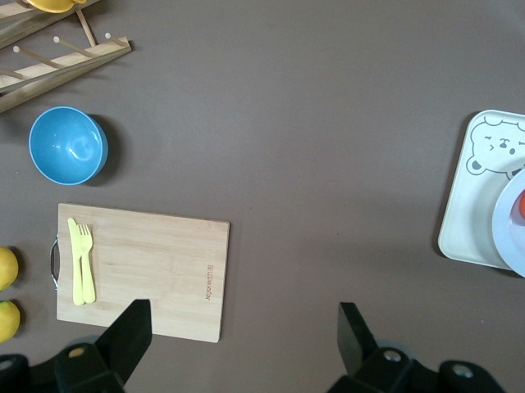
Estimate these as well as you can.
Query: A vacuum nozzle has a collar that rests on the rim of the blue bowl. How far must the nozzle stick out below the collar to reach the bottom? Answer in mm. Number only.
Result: 40
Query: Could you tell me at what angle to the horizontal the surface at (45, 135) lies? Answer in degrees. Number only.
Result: 51
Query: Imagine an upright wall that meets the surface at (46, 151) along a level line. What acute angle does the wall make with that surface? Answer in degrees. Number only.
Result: 39
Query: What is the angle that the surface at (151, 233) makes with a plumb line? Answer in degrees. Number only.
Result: 89
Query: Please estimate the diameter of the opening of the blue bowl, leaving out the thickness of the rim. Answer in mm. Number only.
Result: 122
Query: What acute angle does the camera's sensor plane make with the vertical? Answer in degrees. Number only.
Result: 83
